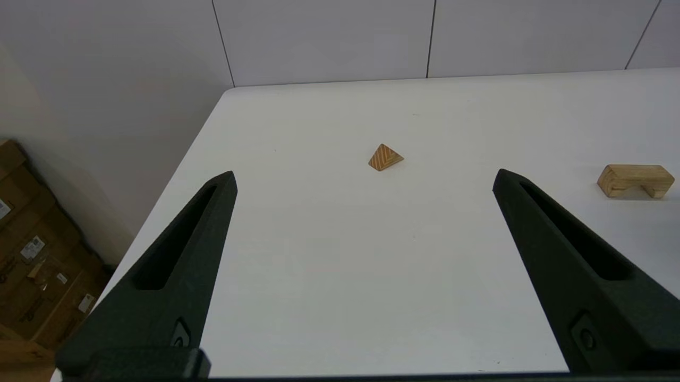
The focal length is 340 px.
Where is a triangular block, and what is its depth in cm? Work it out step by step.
Pixel: (385, 157)
Endpoints: (378, 171), (393, 149)
Apparent size = √((393 − 378)² + (171 − 149)²) = 27 px
Physical size ≈ 3.8 cm
Distance from the camera = focal length × physical size / apparent size = 340 × 3.8 / 27 = 47.9 cm
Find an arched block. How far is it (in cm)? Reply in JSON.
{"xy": [635, 180], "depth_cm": 38.9}
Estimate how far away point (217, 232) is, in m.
0.096
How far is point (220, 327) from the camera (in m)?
0.304
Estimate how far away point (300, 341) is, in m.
0.291
